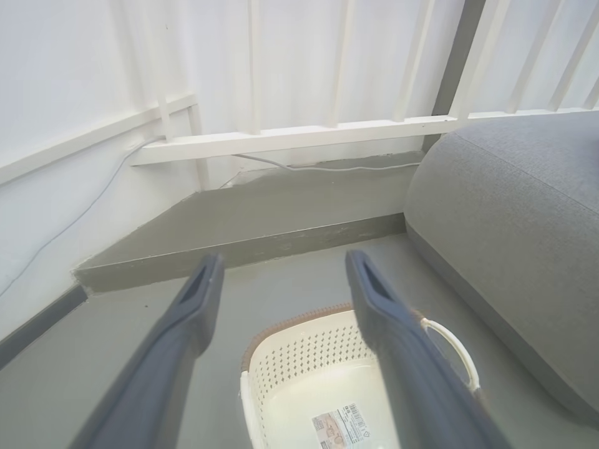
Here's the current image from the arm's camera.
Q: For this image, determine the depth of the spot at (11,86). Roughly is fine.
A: 0.44 m
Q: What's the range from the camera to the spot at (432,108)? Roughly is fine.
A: 1.22 m
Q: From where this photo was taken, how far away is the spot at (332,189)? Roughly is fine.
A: 0.97 m
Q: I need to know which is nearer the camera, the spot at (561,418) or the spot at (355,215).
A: the spot at (561,418)
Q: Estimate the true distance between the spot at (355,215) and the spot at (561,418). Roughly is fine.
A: 0.59 m
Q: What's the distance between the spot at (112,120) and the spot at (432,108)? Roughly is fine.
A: 1.13 m
